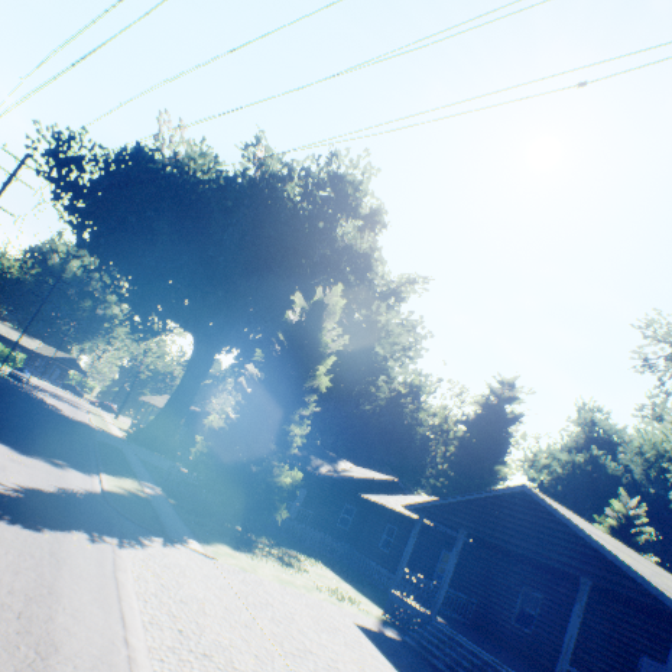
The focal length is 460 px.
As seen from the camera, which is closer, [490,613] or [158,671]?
[158,671]

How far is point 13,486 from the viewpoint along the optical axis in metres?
11.7

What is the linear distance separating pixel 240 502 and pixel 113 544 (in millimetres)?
11717

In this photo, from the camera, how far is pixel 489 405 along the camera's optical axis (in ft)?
177

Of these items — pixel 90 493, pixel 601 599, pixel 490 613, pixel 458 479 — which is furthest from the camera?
pixel 458 479

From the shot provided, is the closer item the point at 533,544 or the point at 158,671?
the point at 158,671

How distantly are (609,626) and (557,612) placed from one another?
6.55ft

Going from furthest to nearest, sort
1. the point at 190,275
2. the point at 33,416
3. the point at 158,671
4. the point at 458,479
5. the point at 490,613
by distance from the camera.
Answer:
the point at 458,479, the point at 190,275, the point at 33,416, the point at 490,613, the point at 158,671

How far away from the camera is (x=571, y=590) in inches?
741

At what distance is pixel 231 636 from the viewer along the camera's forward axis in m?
8.88

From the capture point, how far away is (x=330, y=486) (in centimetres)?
3159

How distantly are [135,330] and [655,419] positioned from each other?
224 feet

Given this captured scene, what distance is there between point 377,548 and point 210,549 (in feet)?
52.4

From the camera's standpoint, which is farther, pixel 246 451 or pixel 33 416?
pixel 33 416

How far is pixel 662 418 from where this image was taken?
67984mm

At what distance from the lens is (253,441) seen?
2250 centimetres

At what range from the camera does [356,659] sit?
11.4m

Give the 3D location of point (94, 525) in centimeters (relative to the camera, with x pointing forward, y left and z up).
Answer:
(1178, 654, -513)

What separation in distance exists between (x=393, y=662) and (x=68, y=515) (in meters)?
9.98

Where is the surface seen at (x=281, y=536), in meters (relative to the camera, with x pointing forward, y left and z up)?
(28.02, 3.50, -12.61)

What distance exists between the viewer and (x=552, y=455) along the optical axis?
61.8m

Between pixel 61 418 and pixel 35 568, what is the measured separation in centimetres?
3104

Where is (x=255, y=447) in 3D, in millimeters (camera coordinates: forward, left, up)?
(22303, 4055, -5545)
